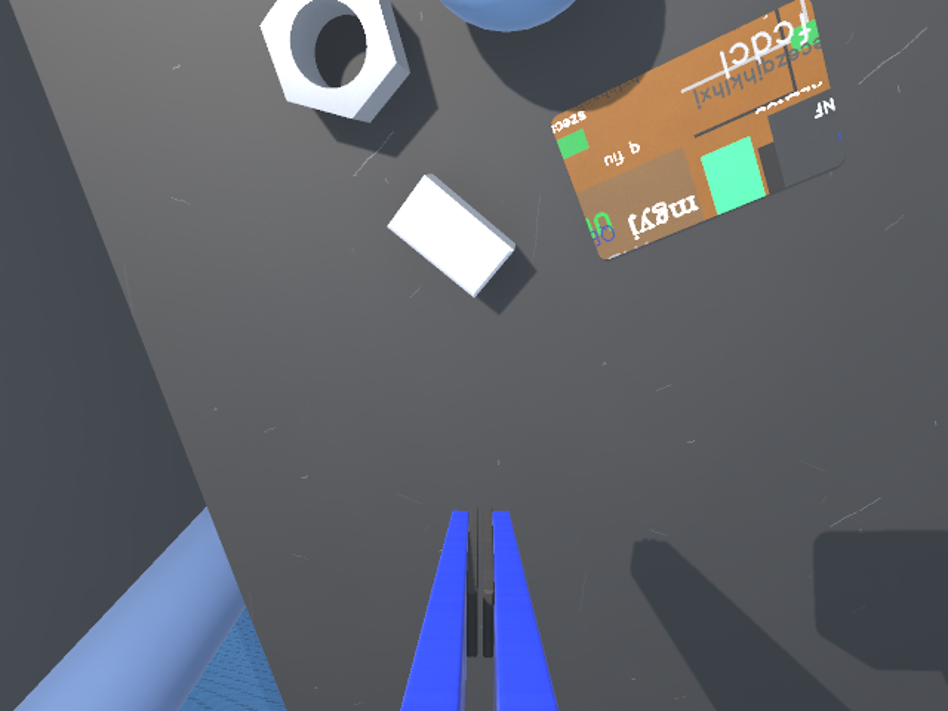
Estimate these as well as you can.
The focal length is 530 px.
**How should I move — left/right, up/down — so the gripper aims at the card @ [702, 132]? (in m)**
0.075 m right and 0.085 m up

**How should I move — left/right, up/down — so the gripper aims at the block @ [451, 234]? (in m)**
0.011 m left and 0.052 m up

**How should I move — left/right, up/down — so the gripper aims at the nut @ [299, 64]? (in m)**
0.060 m left and 0.105 m up

